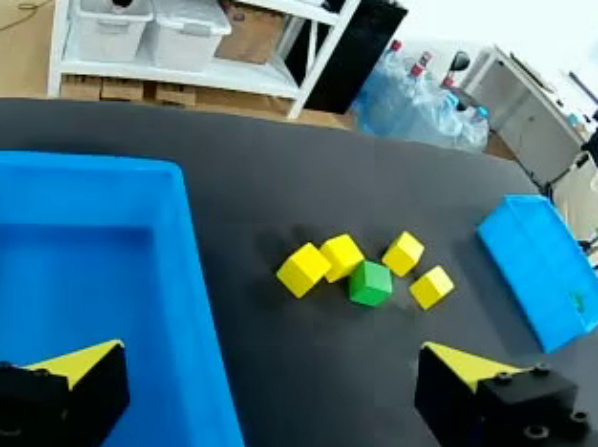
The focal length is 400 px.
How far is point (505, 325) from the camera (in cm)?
43.2
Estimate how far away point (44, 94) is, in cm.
134.0
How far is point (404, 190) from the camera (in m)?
0.53
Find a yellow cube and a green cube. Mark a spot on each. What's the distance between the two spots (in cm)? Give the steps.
Yellow cube: pixel (304, 268), depth ≈ 33.1 cm
Green cube: pixel (369, 279), depth ≈ 35.4 cm
Difference in the image plane ≈ 6.4 cm
Depth difference = 35.4 - 33.1 = 2.3 cm
Total distance = √(difference in the image plane² + depth difference²) = √(6.4² + 2.3²) = 6.8 cm
